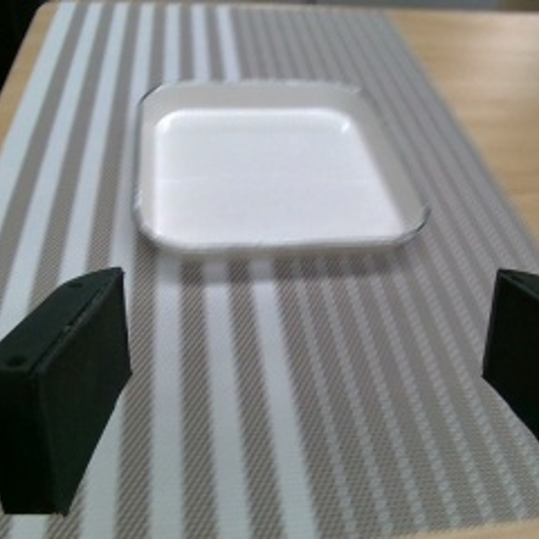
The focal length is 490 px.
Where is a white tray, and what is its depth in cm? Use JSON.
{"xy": [272, 169], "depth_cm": 29.3}
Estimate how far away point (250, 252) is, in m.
0.233
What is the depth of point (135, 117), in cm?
28.9
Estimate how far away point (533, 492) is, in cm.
18.0
